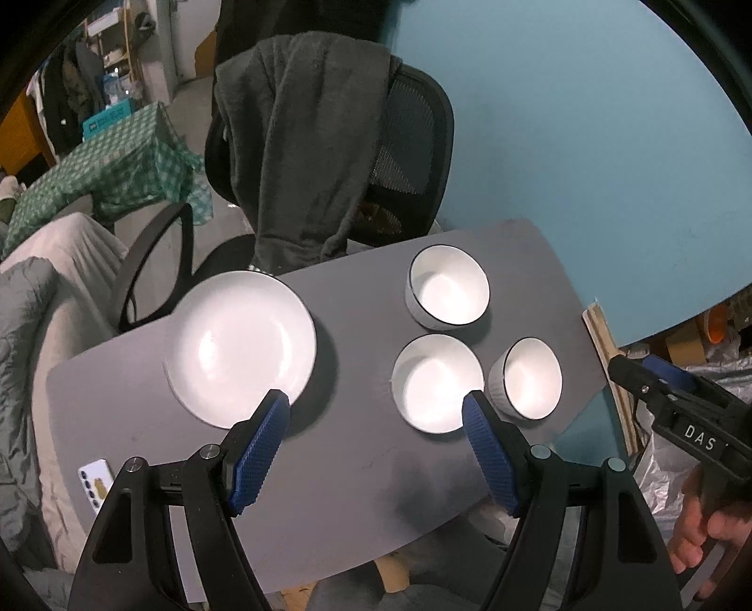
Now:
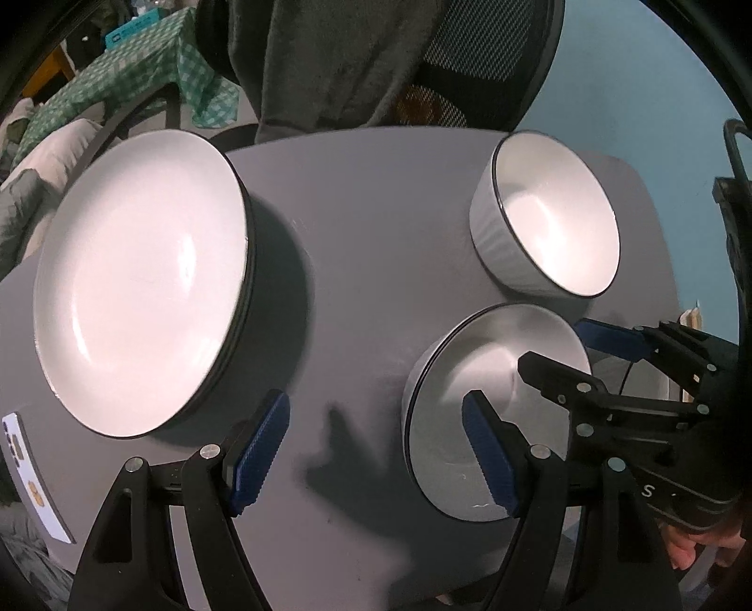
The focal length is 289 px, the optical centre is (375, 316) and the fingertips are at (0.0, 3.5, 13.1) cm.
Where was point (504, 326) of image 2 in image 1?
[425, 347]
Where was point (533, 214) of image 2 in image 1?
[441, 284]
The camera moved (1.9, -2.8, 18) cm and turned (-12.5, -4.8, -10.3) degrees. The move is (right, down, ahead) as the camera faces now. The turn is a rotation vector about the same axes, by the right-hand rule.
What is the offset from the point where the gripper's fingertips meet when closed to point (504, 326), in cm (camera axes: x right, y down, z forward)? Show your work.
Same point in image 1: (425, 347)
Lens distortion: too large to triangulate
Depth ≈ 14.4 cm
Right of the camera ≈ 6.9 cm
Down from the camera ≈ 0.5 cm
Offset = (right, down, depth) − fingertips = (6.9, 0.5, 14.4) − (0.0, 3.5, 13.1) = (6.9, -3.0, 1.3) cm
Between the fingers? no
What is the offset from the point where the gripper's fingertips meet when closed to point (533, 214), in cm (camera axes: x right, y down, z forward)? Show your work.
Same point in image 1: (441, 284)
Lens distortion: too large to triangulate
Depth ≈ 18.1 cm
Right of the camera ≈ 11.7 cm
Down from the camera ≈ -7.6 cm
Offset = (right, down, depth) − fingertips = (11.7, -7.6, 18.1) − (0.0, 3.5, 13.1) = (11.7, -11.1, 5.0) cm
Between the fingers? no
